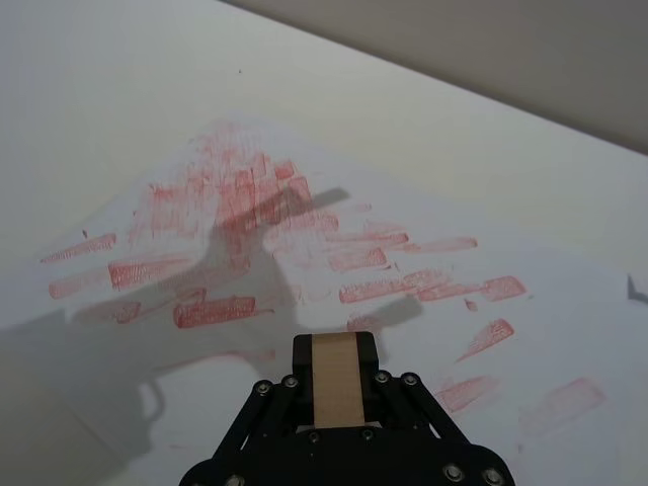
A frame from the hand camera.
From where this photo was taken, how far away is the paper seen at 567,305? The distance between the lens and the paper seen at 567,305 is 20.0 centimeters.
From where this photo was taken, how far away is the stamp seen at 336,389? The distance between the lens and the stamp seen at 336,389 is 14.3 centimeters.
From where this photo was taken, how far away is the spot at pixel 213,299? The distance between the lens and the spot at pixel 213,299 is 21.4 centimeters.
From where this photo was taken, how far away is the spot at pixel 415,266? The distance between the lens and the spot at pixel 415,266 is 22.0 centimeters.
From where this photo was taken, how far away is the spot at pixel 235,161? The distance between the lens and the spot at pixel 235,161 is 27.6 centimeters.
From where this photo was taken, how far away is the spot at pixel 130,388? The distance between the lens and the spot at pixel 130,388 is 18.7 centimeters.
